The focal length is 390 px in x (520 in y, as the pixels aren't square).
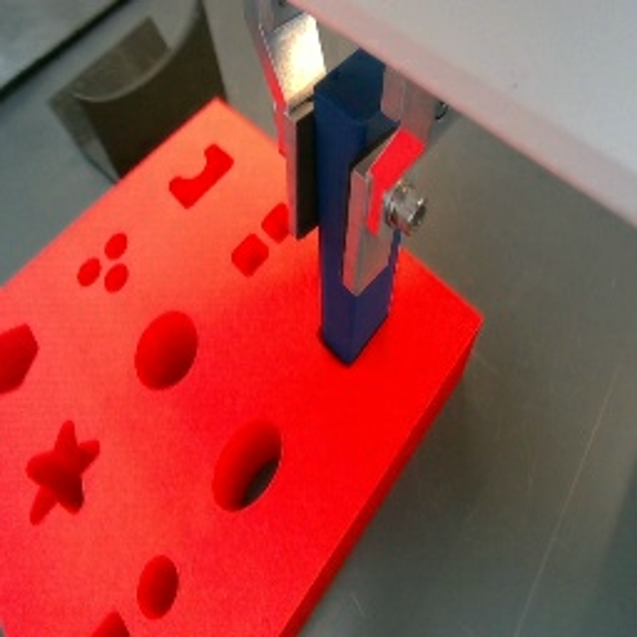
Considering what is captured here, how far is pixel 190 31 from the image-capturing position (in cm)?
32.0

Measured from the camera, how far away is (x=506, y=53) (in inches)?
2.39

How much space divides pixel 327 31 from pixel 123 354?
33.8cm

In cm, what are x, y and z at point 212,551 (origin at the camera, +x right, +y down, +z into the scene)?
(-4.2, 7.4, 16.6)

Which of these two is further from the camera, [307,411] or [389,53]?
[307,411]

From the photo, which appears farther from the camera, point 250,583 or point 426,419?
point 426,419

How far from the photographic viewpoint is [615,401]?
0.728 feet

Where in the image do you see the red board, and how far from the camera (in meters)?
(376, 436), 0.179 meters

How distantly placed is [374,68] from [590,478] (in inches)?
7.83

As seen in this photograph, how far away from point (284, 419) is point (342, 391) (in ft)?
0.10

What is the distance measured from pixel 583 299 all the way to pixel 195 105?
0.33m

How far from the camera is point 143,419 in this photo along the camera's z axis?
0.19 meters

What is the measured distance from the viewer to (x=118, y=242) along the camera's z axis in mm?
242

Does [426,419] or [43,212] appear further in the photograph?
[43,212]

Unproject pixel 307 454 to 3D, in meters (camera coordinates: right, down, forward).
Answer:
(-0.002, 0.046, 0.179)

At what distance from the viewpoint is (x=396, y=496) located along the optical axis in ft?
0.70

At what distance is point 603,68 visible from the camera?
2.16 inches

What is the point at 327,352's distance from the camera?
0.20 m
